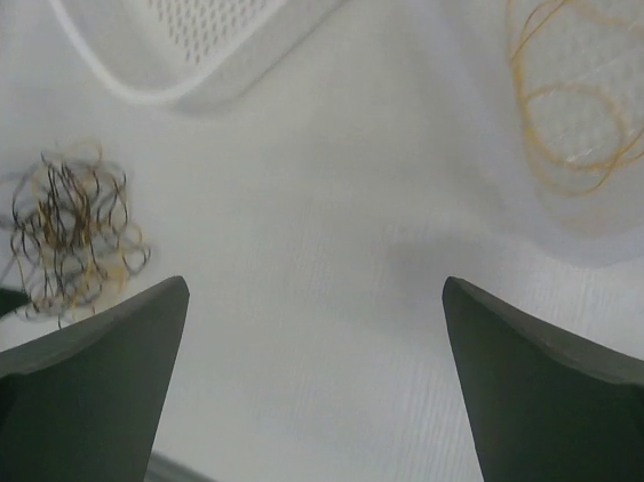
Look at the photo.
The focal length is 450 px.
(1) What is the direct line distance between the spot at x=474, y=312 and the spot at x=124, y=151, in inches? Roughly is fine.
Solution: Approx. 17 inches.
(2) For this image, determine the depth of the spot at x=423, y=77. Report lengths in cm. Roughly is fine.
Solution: Approx. 35 centimeters.
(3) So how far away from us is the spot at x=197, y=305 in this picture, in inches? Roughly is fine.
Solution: Approx. 16 inches.
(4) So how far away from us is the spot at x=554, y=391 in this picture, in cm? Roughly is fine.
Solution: Approx. 8 centimeters.
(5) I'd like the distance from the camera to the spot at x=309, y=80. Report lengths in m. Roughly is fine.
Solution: Approx. 0.38 meters.
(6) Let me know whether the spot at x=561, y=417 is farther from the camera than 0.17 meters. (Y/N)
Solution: N.
